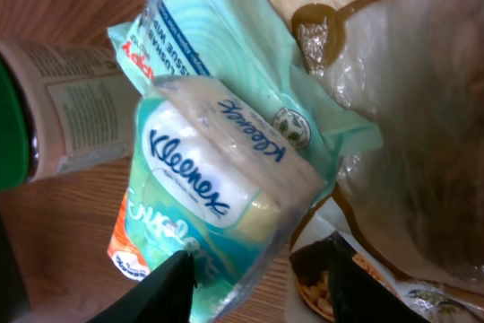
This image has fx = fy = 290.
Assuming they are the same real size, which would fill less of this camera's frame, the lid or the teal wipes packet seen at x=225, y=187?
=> the lid
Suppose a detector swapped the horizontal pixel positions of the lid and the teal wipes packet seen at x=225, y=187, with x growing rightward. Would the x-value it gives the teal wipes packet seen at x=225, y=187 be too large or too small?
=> too small
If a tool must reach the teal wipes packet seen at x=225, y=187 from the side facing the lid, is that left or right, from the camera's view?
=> left
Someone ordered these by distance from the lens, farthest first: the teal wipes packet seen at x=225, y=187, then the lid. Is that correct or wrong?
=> wrong
